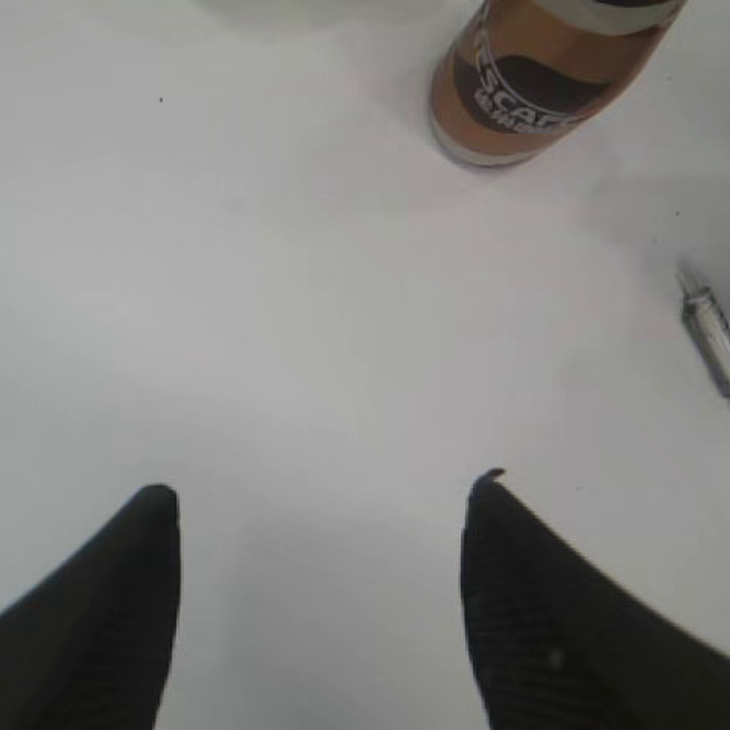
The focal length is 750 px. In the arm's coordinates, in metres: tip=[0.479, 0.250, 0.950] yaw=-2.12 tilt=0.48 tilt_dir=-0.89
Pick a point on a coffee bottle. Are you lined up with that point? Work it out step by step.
Coffee bottle: pixel (537, 84)
Where the gripper would land: (238, 452)
Error right in the picture ≈ 0.092 m
Error up in the picture ≈ 0.126 m
Picture right, in the arm's axes = (cos(yaw), sin(yaw)) = (cos(-2.12), sin(-2.12)) = (-0.522, -0.853)
Picture up, in the arm's axes = (-sin(yaw), cos(yaw)) = (0.853, -0.522)
Move = error right × picture right + error up × picture up = 0.092 × (-0.522, -0.853) + 0.126 × (0.853, -0.522) = (0.059, -0.144) m
Target = tip + move = (0.479, 0.250) + (0.059, -0.144) = (0.538, 0.106) m
Length of the move = √(0.059² + (-0.144)²) = 0.156 m
Lined up (within 0.02 m)? 0.156 ≥ 0.02, so no
